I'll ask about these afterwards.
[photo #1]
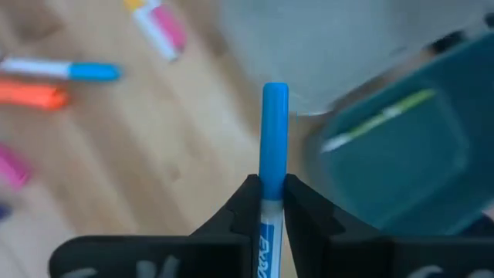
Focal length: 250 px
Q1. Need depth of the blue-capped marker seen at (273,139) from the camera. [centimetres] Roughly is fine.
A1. Approximately 10 cm.

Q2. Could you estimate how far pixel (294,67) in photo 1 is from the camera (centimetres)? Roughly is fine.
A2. That's 24 cm.

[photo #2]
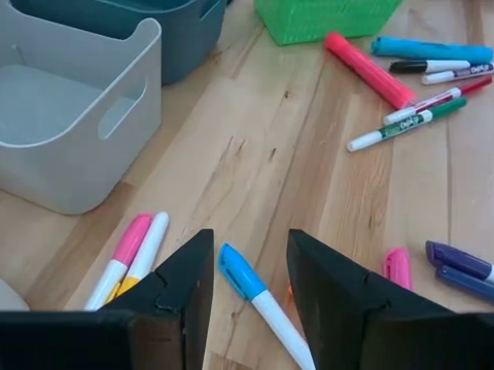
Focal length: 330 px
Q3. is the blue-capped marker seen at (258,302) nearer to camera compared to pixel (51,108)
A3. yes

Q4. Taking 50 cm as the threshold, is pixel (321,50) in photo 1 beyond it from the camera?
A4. no

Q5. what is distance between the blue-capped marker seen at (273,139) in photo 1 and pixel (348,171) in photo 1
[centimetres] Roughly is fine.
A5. Roughly 17 cm in a straight line.

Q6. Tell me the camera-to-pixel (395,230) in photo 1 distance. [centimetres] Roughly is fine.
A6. Around 23 cm.

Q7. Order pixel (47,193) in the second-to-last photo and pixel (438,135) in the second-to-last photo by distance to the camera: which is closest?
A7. It looks like pixel (47,193) in the second-to-last photo is nearer.

